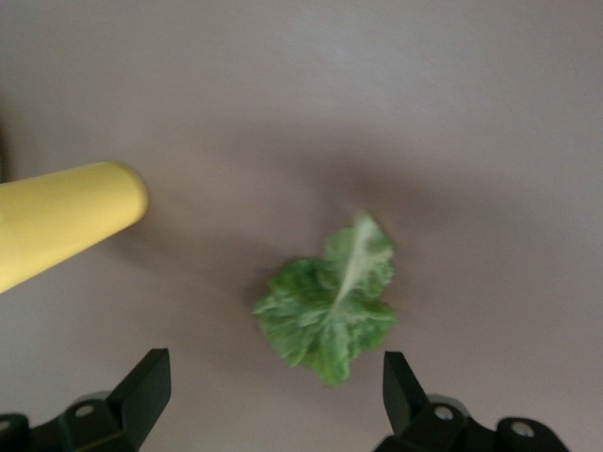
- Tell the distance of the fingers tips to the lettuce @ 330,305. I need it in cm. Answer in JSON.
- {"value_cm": 16}
